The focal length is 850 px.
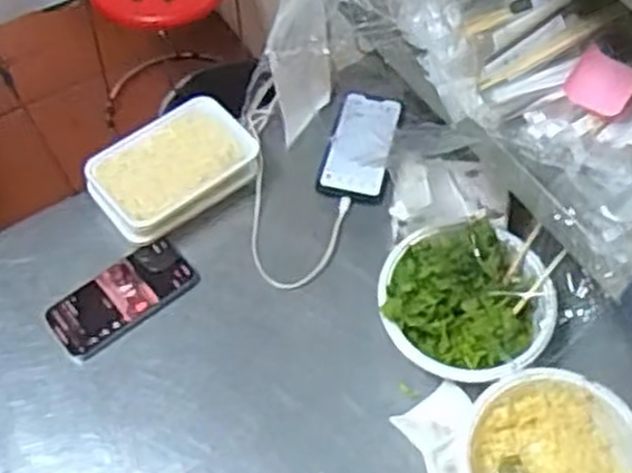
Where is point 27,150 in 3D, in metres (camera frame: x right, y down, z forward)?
(-0.763, -0.230, 2.292)

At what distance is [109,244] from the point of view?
37.28 inches

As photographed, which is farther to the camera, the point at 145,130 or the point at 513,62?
the point at 145,130

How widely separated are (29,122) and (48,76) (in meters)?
0.13

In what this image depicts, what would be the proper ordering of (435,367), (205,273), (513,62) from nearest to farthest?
1. (513,62)
2. (435,367)
3. (205,273)

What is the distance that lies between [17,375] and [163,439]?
0.539ft

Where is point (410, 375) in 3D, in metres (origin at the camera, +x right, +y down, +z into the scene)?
(0.095, 0.138, 0.865)

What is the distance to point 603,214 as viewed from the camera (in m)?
0.62

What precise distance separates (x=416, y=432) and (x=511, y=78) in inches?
13.66

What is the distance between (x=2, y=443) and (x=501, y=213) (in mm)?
541

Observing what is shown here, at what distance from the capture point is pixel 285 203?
98.6cm

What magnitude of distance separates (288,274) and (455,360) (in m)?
0.21

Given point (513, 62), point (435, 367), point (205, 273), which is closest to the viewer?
point (513, 62)

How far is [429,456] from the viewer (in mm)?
815

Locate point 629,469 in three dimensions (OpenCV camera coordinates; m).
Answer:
(0.290, 0.214, 0.798)

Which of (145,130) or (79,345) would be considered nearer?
(79,345)

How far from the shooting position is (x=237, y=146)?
3.157ft

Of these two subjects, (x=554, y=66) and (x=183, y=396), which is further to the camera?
(x=183, y=396)

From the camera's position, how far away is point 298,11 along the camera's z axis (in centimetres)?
72.3

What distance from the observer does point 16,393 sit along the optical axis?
2.843 ft

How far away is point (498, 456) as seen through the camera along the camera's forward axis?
0.82m

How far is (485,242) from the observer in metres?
0.87

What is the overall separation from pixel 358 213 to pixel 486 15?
32.0cm
